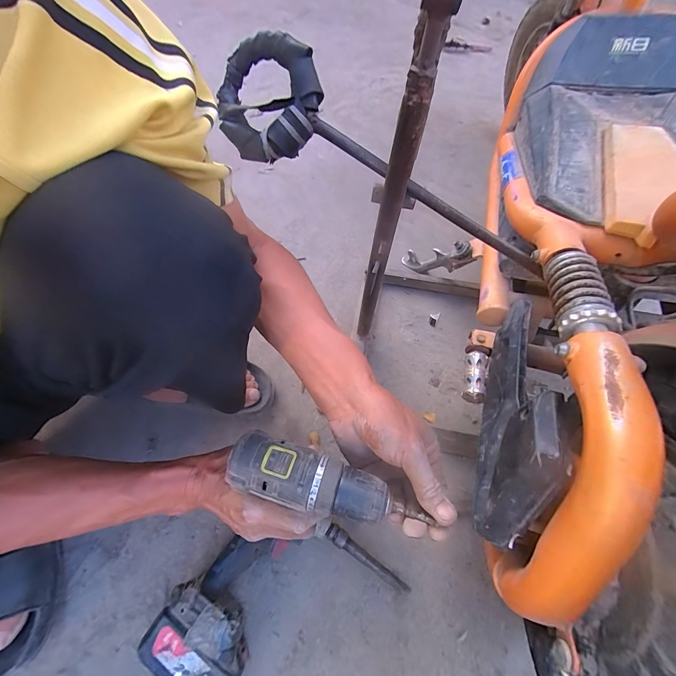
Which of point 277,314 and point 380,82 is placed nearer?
point 277,314

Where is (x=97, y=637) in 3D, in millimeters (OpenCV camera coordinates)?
(-308, 383, 398)

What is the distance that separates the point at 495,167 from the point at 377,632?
78.1cm

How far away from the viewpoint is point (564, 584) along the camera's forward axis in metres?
0.222

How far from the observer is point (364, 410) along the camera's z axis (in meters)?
0.280

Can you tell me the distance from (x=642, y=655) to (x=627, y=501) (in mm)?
149

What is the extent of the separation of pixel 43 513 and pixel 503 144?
2.823 ft

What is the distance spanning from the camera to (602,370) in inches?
8.99

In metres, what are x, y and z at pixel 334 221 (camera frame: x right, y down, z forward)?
(-0.009, -0.299, 0.798)

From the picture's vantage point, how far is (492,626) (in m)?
0.410

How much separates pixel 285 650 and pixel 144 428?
14.94 inches

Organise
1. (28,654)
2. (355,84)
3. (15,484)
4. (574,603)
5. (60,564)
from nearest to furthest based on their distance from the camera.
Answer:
(574,603) → (15,484) → (28,654) → (60,564) → (355,84)

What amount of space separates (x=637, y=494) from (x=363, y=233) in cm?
69.8

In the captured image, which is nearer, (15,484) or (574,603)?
(574,603)

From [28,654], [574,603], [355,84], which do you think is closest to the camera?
[574,603]

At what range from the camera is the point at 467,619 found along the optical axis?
411 mm

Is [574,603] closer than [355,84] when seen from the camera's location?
Yes

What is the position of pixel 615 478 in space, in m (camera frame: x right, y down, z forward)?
(0.174, 0.088, 0.195)

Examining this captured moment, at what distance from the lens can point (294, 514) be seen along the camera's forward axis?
290mm

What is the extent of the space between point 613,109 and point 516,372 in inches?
20.31

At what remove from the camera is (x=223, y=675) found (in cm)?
33.2

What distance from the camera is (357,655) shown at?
1.296 ft

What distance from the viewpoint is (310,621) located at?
0.410m
